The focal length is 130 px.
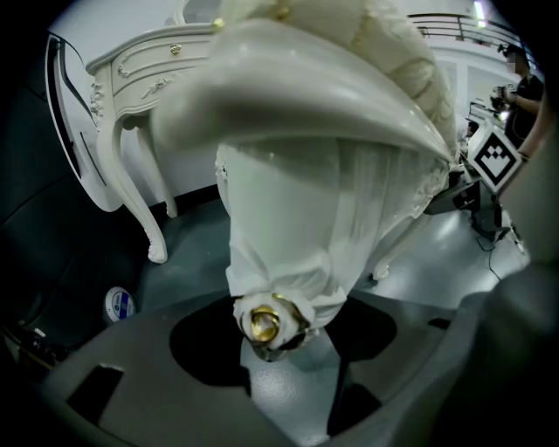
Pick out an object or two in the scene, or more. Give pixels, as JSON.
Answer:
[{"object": "white ornate table", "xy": [131, 96]}, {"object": "tape roll", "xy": [120, 304]}]

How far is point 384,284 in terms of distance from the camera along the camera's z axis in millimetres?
339
